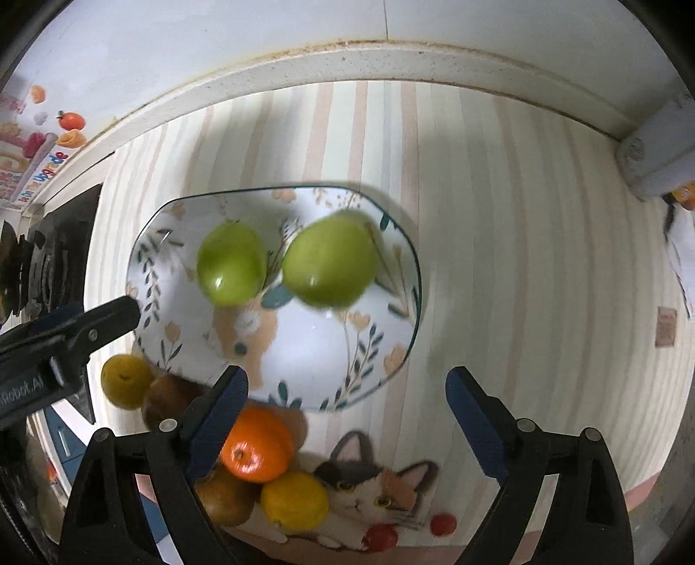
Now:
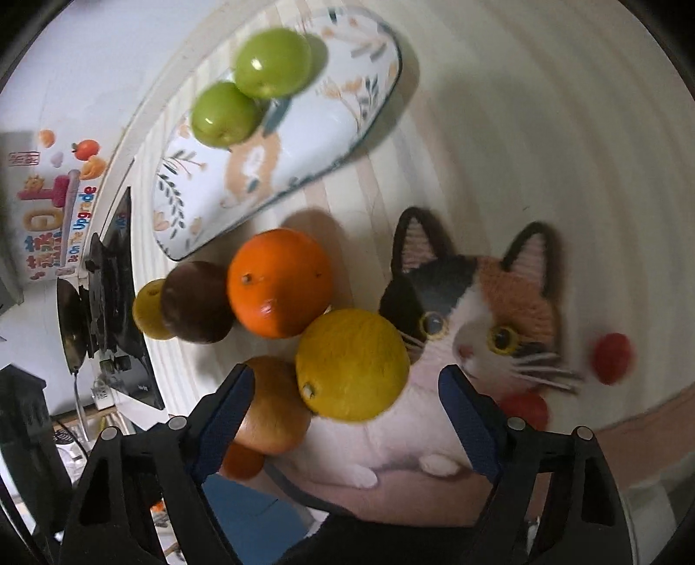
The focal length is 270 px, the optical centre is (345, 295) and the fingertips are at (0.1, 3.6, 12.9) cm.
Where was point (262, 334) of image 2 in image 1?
[239, 476]
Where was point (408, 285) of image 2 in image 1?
[337, 466]
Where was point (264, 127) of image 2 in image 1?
[264, 294]
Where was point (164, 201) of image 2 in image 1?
[140, 276]
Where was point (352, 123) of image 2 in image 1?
[344, 363]
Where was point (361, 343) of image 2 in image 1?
[309, 502]
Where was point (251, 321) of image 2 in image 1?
[234, 471]
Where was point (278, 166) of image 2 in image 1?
[270, 350]
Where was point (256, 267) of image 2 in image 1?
[247, 448]
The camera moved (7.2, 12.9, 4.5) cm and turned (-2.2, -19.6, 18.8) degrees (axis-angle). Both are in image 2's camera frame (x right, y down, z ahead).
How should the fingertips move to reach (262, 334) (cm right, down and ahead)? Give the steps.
In image 1: (239, 476)
Lens distortion: too large to triangulate
Depth by eye ~ 13.9 cm
Right of the camera ~ -4.5 cm
Down from the camera ~ 2.1 cm
From the fingertips = (right, down, depth) - fingertips = (-4.5, 2.1, 13.9) - (0.1, 3.6, 12.9) = (-4.6, -1.5, 1.0) cm
If I closed now, would that point be between the fingertips? maybe
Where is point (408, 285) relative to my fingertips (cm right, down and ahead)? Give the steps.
In image 1: (337, 466)
Lens distortion: too large to triangulate
Depth by eye ~ 14.2 cm
Right of the camera = (x - centre x) * depth / focal length = (408 - 345) * 14.2 / 270 = 3.3 cm
Down from the camera = (y - centre y) * depth / focal length = (285 - 295) * 14.2 / 270 = -0.5 cm
From the fingertips = (right, down, depth) - fingertips = (3.3, -0.5, 14.2) - (0.1, 3.6, 12.9) = (3.2, -4.1, 1.3) cm
If I closed now, would that point be between the fingertips? no
